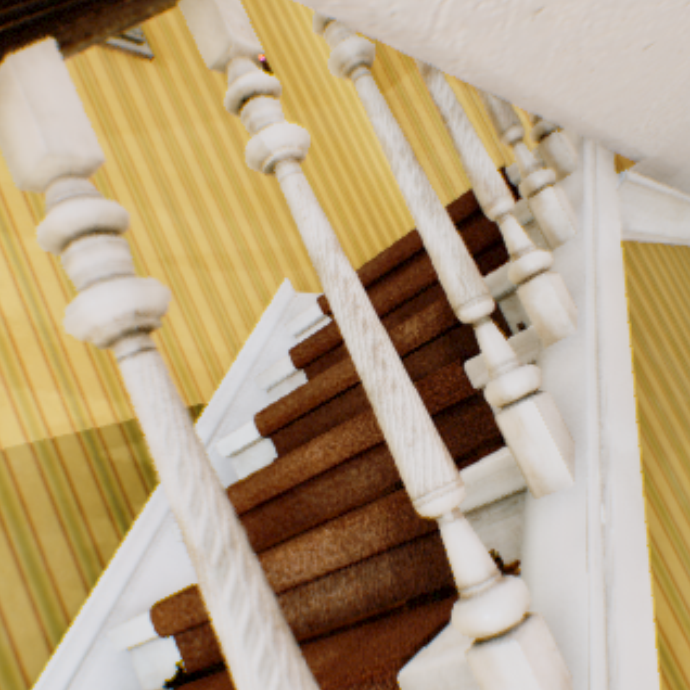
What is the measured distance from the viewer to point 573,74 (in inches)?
55.1

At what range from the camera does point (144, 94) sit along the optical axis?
3502mm

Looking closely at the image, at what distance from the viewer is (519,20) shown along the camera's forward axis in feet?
3.69

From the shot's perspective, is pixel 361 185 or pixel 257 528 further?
pixel 361 185

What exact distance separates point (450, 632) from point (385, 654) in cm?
12

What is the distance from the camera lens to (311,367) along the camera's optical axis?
2950 millimetres

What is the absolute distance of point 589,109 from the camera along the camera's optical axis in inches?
63.5

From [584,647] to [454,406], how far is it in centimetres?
95

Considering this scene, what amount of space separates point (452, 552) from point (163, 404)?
42 cm

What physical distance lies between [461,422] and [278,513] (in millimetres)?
743

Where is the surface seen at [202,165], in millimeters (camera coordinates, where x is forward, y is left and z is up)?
(3566, 684, 885)

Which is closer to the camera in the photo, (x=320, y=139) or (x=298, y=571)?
(x=298, y=571)

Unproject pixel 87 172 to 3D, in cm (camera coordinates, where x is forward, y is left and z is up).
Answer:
(68, 23, 16)

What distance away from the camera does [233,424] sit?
2.91m

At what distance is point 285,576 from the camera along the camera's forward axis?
168cm

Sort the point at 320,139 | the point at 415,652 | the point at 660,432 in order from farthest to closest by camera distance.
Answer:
the point at 320,139 → the point at 660,432 → the point at 415,652

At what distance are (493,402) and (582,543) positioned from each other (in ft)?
0.89

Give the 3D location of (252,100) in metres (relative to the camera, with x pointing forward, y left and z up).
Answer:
(0.95, 0.12, 0.32)

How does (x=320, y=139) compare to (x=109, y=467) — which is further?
(x=320, y=139)

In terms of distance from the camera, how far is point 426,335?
2.16 meters

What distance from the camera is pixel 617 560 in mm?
1000

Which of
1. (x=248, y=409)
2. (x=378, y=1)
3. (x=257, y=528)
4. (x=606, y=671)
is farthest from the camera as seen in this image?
(x=248, y=409)

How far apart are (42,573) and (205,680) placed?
0.63 meters
